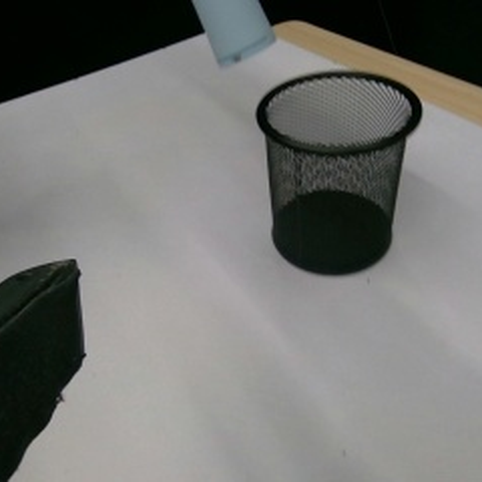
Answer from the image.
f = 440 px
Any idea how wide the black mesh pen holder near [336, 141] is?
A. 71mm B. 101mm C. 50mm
A. 71mm
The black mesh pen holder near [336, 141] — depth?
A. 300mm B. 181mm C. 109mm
A. 300mm
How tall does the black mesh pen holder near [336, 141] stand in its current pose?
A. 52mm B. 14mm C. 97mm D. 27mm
C. 97mm
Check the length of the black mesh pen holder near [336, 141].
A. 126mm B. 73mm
A. 126mm
